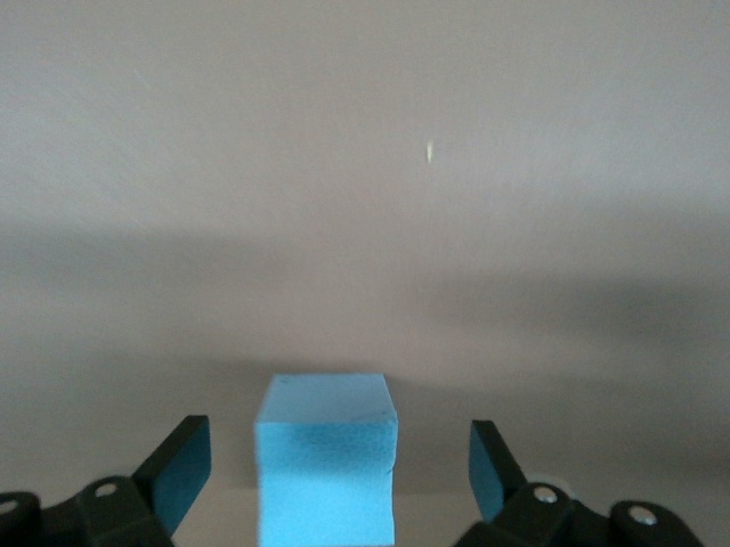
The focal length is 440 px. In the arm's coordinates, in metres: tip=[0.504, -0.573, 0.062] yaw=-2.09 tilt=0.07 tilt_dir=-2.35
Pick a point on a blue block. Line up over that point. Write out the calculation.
Blue block: pixel (326, 467)
Where the gripper would land: (340, 427)
Offset right in the picture ≈ -0.005 m
Offset up in the picture ≈ -0.017 m
Picture right, in the arm's axes = (cos(yaw), sin(yaw)) = (cos(-2.09), sin(-2.09)) = (-0.496, -0.868)
Picture up, in the arm's axes = (-sin(yaw), cos(yaw)) = (0.868, -0.496)
Move = offset right × picture right + offset up × picture up = -0.005 × (-0.496, -0.868) + (-0.017) × (0.868, -0.496) = (-0.012, 0.013) m
Goal = tip + move = (0.504, -0.573) + (-0.012, 0.013) = (0.492, -0.560) m
Distance to move = √((-0.012)² + 0.013²) = 0.018 m
Lined up before moving (within 0.02 m)? 0.018 < 0.02, so yes
